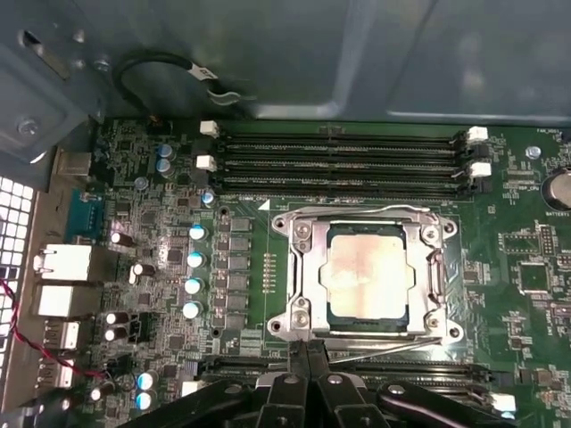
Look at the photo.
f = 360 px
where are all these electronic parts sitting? on a green circuit board inside a metal computer case
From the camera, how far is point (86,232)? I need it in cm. 19.4 centimetres
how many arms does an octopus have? an octopus has eight arms.
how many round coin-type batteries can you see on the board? there's one, over at the right edge.
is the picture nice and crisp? not really, it's a bit soft and grainy, so the tiny parts and markings are hard to make out.
